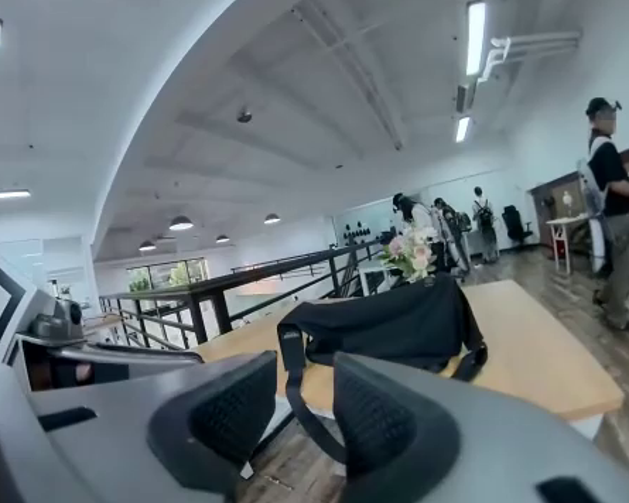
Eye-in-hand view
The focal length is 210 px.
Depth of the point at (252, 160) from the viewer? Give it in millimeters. About 4671 mm.
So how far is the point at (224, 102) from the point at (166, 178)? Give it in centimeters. It comes to 230.2 cm.
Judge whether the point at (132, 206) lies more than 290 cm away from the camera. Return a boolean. true
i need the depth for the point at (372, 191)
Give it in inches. It's roughly 232.8 in from the lens.
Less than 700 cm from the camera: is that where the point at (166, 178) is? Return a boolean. true
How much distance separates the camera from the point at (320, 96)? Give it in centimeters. Roughly 313.1 cm from the viewpoint.
